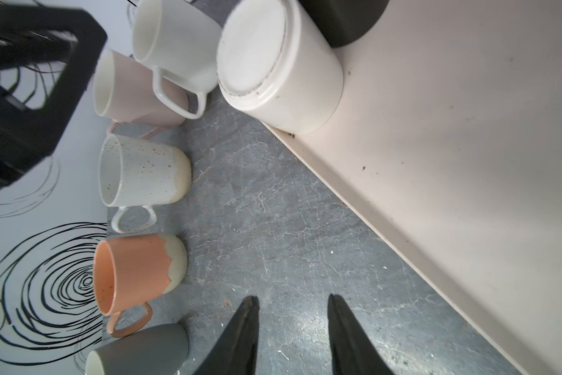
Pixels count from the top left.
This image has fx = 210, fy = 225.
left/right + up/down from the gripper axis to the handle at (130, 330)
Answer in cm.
Move 22.5 centimetres left and 21.2 centimetres down.
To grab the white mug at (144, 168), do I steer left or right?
Left for the white mug at (144, 168).
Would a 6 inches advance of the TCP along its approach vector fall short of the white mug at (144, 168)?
Yes.
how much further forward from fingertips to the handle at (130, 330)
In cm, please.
The handle at (130, 330) is 11.7 centimetres ahead.
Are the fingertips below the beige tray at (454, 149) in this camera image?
Yes.
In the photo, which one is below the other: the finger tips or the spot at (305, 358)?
The spot at (305, 358) appears below the finger tips in the photo.
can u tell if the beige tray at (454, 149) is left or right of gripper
Right, I think.
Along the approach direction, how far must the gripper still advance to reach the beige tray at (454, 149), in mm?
79 millimetres more.
